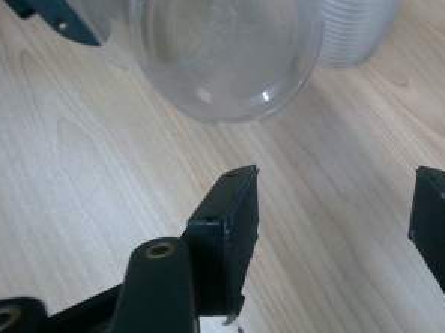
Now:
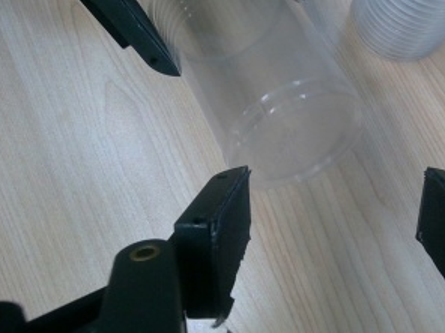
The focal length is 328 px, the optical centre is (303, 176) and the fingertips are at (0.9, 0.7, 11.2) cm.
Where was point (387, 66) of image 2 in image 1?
[329, 74]
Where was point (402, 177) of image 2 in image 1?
[360, 173]
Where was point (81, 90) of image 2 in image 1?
[34, 131]
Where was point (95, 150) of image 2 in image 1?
[50, 187]
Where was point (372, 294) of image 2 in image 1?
[348, 292]
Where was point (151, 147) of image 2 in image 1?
[108, 176]
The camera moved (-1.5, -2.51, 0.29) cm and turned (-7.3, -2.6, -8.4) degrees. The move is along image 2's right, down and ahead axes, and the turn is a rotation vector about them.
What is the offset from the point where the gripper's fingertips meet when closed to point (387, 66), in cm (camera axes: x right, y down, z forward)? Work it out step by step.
Same point in image 1: (329, 74)
Lens distortion: small
Without the rotation = (329, 74) rotated by (7.3, 2.6, 8.4) degrees = (364, 32)
Shift in y = 32 − 66 = -34 px
Pixels from centre = 32 − 176 = -144 px
Depth = (focal length × move down − pixels from centre × move ahead) ÷ shift = (328 × (-2.51) − (-144) × 0.29) ÷ (-34) = (-823.28 − (-41.76)) ÷ (-34) = -781.52 ÷ (-34) = 23.0 cm
Right of the camera = (x − centre x) × depth ÷ focal length = (387 − 303) × 23.0 ÷ 328 = 5.9 cm
Down from the camera = (y − centre y) × depth ÷ focal length = (66 − 176) × 23.0 ÷ 328 = -7.7 cm
From the fingertips = (right, down, depth) − fingertips = (5.9, -7.7, 23.0) − (0.9, 0.7, 11.2) = (5.0, -8.4, 11.8) cm
Between the fingers? no
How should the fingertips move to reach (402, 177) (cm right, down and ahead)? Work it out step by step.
Same point in image 1: (360, 173)
Lens distortion: small
Without the rotation = (360, 173) rotated by (7.3, 2.6, 8.4) degrees = (379, 141)
Shift in y = 141 − 177 = -36 px
Pixels from centre = 141 − 176 = -35 px
Depth = (focal length × move down − pixels from centre × move ahead) ÷ shift = (328 × (-2.51) − (-35) × 0.29) ÷ (-36) = (-823.28 − (-10.15)) ÷ (-36) = -813.13 ÷ (-36) = 22.6 cm
Right of the camera = (x − centre x) × depth ÷ focal length = (402 − 303) × 22.6 ÷ 328 = 6.8 cm
Down from the camera = (y − centre y) × depth ÷ focal length = (177 − 176) × 22.6 ÷ 328 = 0.1 cm
From the fingertips = (right, down, depth) − fingertips = (6.8, 0.1, 22.6) − (0.9, 0.7, 11.2) = (5.9, -0.6, 11.4) cm
Between the fingers? no
